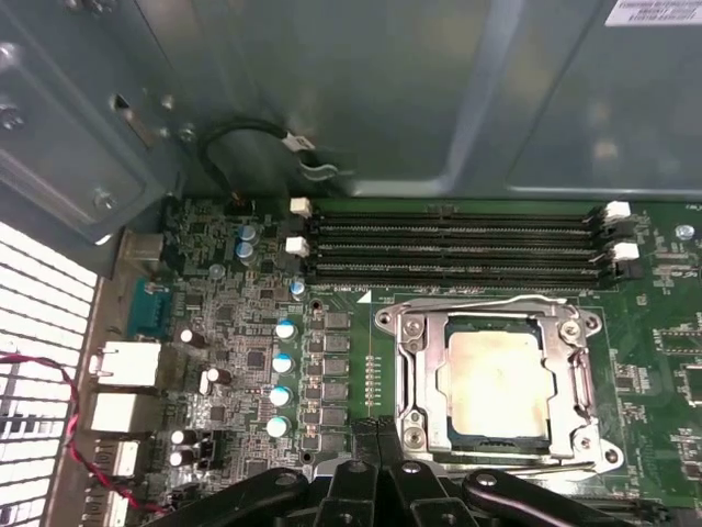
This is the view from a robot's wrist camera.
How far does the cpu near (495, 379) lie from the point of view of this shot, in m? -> 0.183 m
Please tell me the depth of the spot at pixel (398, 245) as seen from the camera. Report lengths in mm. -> 211 mm
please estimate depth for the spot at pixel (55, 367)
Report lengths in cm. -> 14.7 cm
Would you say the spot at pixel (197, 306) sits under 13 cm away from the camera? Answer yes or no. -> no
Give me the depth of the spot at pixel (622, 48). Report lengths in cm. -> 13.4 cm
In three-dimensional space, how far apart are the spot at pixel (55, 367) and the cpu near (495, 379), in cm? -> 16.6 cm
